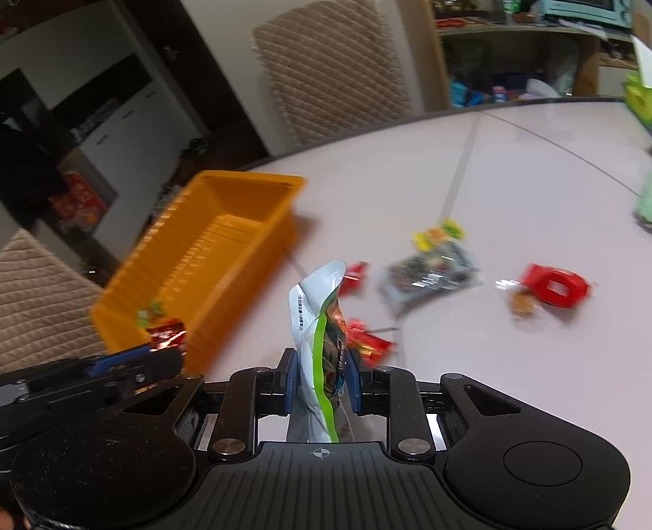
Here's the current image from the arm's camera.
Question: Using depth, how far is the spot at (392, 248) from the spot at (307, 313)? A rough figure will do. Use a full sentence.
Answer: A string stretched from the spot at (392, 248) to the spot at (307, 313) would measure 194 millimetres.

Question: Which of the spot at (57, 207) or the spot at (438, 53) is the shorter distance from the camera? Use a full sentence.
Answer: The nearer to the camera, of the spot at (57, 207) and the spot at (438, 53), is the spot at (438, 53).

Question: The spot at (392, 248) is how far from the camera? A rough figure will do. Answer in a sentence.
Answer: The camera's distance to the spot at (392, 248) comes out to 319 millimetres.

Question: How far into the scene is the spot at (86, 285), counting from the camera? A rough figure will do. Use a full sentence.
Answer: The picture puts the spot at (86, 285) at a depth of 728 millimetres.

Question: How far is the spot at (197, 124) from me, looking through this camera? A rough figure will do. Use a full sentence.
Answer: The spot at (197, 124) has a depth from the camera of 2738 millimetres.

Question: Hey, which is nearer the camera, the spot at (567, 379) or the spot at (307, 313)? Use a full sentence.
Answer: Weighing the spot at (567, 379) against the spot at (307, 313) for camera distance, the nearer is the spot at (307, 313).

